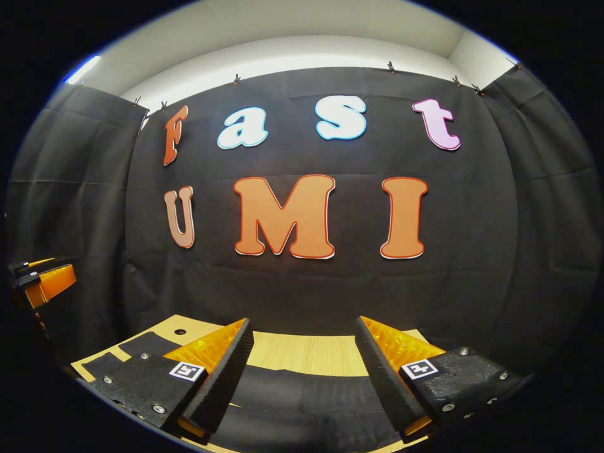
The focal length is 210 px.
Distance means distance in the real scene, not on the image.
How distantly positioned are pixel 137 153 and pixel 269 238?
0.88 metres

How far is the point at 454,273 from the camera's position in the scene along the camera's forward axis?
0.64 metres

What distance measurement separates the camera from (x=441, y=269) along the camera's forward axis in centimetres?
64.6

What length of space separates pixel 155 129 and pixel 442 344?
6.116 ft

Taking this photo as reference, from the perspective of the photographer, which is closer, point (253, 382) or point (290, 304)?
point (253, 382)

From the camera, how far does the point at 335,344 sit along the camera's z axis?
633 millimetres

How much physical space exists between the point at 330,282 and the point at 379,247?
0.715 ft

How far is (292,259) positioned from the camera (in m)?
0.69

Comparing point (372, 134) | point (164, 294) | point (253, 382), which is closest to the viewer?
point (253, 382)

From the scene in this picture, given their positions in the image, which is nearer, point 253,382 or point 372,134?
point 253,382

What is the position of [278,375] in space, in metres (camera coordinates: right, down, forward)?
(-0.068, 0.491, 0.435)

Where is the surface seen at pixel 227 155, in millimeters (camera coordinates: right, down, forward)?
(-286, -314, 703)

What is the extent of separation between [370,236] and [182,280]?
82.7 centimetres

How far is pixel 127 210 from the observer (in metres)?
0.75

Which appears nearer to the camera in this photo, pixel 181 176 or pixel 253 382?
pixel 253 382

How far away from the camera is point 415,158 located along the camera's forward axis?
2.073ft

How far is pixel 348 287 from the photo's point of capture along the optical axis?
0.68m

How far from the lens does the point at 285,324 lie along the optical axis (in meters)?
0.72

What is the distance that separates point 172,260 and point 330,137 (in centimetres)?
89.3

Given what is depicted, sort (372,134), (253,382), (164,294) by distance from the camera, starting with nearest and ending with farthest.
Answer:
(253,382) < (372,134) < (164,294)

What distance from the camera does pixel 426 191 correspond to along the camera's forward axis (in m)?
0.63

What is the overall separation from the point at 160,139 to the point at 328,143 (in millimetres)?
812

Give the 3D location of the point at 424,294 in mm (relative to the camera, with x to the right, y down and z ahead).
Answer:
(486, 300, 659)
